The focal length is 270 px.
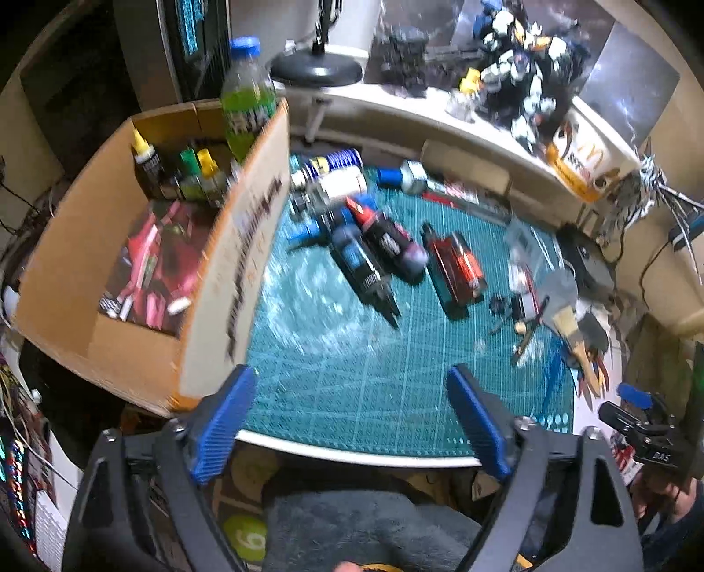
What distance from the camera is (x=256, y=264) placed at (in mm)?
289

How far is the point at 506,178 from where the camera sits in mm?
451

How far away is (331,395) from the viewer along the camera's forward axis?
0.289 m

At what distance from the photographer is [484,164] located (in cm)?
44.2

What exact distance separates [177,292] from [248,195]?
0.176 meters

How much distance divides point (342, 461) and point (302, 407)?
7.8 centimetres

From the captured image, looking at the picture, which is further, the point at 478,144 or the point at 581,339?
the point at 478,144

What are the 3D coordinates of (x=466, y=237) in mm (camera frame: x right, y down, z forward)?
(192, -96, 417)

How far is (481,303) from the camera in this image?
0.369m

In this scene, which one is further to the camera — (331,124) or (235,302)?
(331,124)

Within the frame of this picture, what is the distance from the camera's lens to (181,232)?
13.24 inches

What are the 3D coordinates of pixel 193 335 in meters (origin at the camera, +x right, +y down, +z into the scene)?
(-0.102, 0.026, 0.153)

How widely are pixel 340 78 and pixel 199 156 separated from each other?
9.02 inches

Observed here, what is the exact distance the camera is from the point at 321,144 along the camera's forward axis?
0.454 m

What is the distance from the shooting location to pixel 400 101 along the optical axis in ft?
1.059

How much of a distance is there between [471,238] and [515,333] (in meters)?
0.173

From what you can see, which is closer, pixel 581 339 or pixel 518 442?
pixel 518 442
